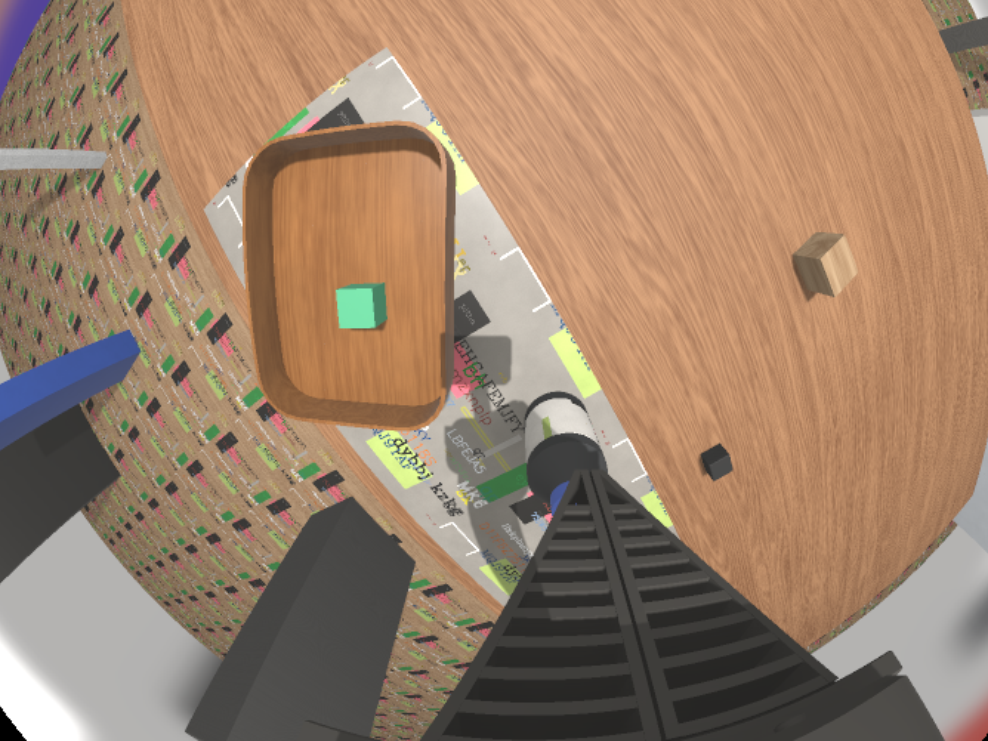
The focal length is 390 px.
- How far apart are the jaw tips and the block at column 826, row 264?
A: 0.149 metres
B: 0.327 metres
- B: 0.327 metres
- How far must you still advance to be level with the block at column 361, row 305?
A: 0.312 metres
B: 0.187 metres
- B: 0.187 metres
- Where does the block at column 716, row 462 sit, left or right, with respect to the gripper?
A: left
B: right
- B: right
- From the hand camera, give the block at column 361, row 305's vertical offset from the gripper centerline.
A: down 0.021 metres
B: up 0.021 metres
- B: up 0.021 metres
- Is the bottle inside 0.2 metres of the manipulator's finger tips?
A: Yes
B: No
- A: Yes
